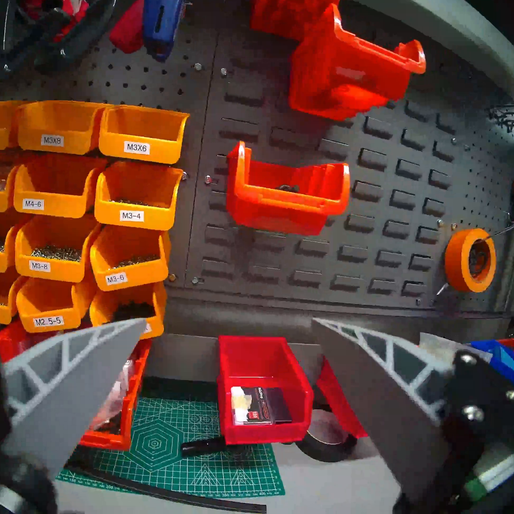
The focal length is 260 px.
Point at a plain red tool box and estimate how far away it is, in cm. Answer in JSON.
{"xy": [256, 356], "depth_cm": 39.4}
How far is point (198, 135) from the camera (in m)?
0.341
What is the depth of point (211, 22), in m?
0.306
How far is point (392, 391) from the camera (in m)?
0.062
